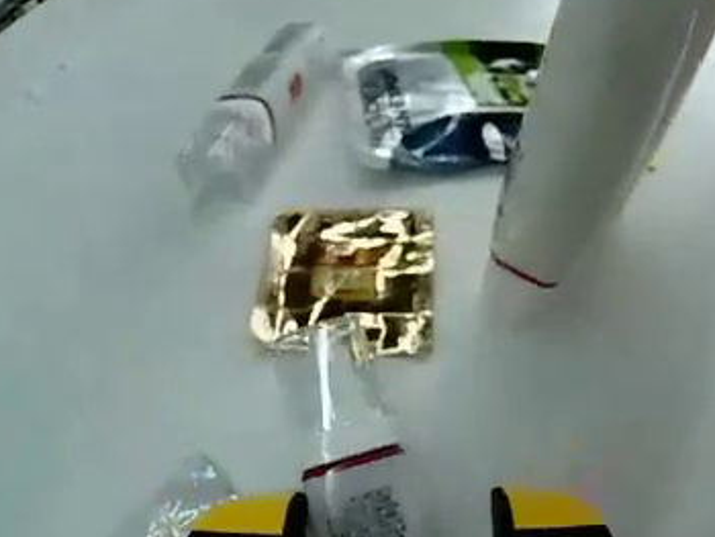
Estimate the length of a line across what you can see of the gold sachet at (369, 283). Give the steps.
Actual span ~ 6.4 cm
Edge pixels: (264, 283), (434, 283)
Span in pixels = 434 - 264 = 170 px
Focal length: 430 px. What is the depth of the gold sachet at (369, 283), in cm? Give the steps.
Distance from the camera = focal length * actual span / span in pixels = 430 * 6.4 / 170 = 16.2 cm
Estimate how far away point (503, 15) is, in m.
0.270
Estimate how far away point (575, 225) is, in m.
0.095
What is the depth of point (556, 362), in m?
0.144
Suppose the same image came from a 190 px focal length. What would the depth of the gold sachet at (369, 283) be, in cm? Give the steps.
Distance from the camera = focal length * actual span / span in pixels = 190 * 6.4 / 170 = 7.2 cm
